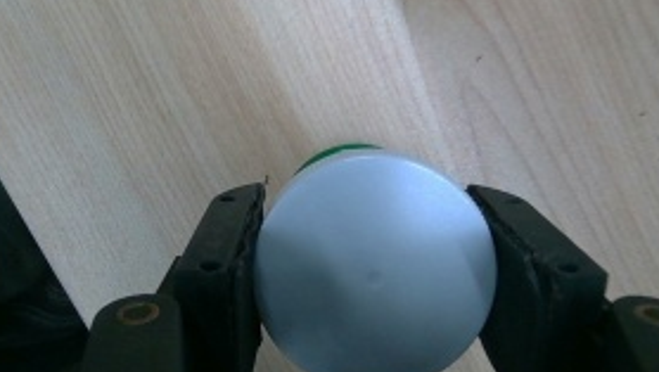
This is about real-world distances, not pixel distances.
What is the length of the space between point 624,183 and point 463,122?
0.167 ft

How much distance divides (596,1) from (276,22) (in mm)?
89

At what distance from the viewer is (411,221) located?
80mm

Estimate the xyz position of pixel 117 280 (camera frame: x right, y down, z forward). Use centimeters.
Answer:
(-6.4, 2.8, 15.3)

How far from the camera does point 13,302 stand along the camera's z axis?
8.79 inches

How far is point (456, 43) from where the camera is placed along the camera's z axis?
14.6cm

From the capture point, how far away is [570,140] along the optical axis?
149 mm

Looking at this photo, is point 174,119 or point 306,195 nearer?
point 306,195

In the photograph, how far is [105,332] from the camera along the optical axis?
2.54 inches

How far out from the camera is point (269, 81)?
0.147m

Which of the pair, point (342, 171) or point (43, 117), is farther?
point (43, 117)

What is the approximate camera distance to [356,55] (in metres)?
0.146

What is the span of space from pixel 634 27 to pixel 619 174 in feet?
0.136

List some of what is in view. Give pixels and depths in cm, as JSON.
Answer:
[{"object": "smooth grey lid", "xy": [375, 285], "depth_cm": 7.9}]

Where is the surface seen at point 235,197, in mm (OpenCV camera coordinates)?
(-18, 2, 99)

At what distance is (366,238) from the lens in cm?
7.9

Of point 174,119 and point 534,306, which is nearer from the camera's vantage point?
point 534,306

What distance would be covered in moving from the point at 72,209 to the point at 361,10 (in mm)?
102
